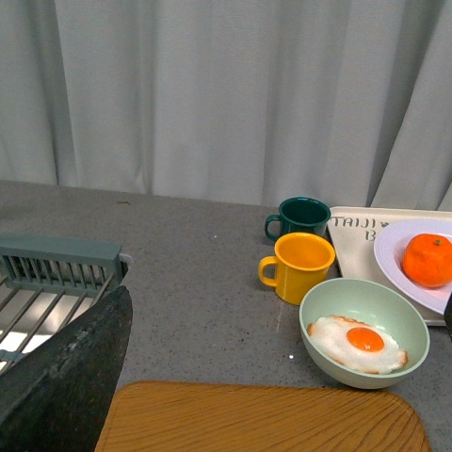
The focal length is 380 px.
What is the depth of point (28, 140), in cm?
67.9
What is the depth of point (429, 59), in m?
0.534
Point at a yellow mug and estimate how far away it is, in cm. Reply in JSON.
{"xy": [298, 275], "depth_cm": 45.6}
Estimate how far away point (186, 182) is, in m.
0.695
